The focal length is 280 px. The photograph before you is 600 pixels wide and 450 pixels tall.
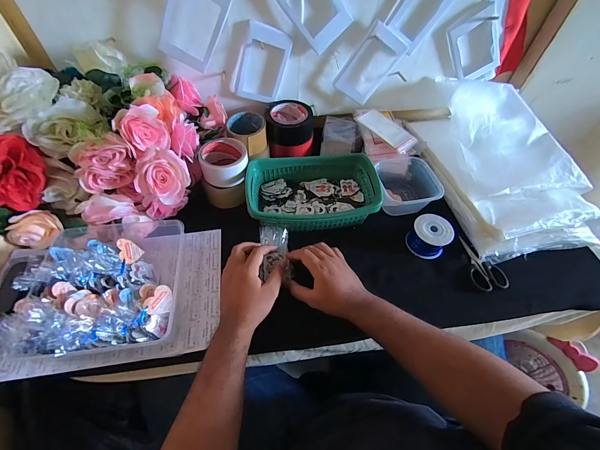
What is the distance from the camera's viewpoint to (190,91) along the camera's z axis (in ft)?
1.756

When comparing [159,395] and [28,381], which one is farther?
[159,395]

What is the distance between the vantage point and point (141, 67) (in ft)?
1.666

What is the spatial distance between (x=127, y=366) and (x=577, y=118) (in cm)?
166.8

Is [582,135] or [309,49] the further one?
[582,135]

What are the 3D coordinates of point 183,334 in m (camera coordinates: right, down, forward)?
(-0.177, 0.168, 0.429)

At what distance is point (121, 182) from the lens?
450 mm

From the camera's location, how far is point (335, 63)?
0.599 m

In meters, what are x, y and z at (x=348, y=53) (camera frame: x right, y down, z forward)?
(0.099, -0.353, 0.578)

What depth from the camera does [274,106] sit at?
2.034 feet

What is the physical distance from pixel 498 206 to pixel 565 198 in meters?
0.157

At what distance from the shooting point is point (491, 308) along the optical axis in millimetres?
483

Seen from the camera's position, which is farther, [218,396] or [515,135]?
[515,135]

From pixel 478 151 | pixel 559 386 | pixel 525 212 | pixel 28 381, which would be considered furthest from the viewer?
pixel 559 386

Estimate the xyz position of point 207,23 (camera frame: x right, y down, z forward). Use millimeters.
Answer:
(-171, -370, 518)

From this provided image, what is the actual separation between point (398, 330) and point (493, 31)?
0.646 m

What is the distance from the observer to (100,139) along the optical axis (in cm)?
40.4

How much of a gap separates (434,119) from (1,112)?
2.748 feet

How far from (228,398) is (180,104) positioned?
0.506m

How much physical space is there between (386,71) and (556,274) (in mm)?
514

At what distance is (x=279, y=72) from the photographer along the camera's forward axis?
1.957 ft

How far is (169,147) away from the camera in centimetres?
46.3

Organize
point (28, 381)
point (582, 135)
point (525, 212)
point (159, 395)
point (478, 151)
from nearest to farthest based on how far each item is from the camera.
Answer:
point (28, 381), point (159, 395), point (525, 212), point (478, 151), point (582, 135)
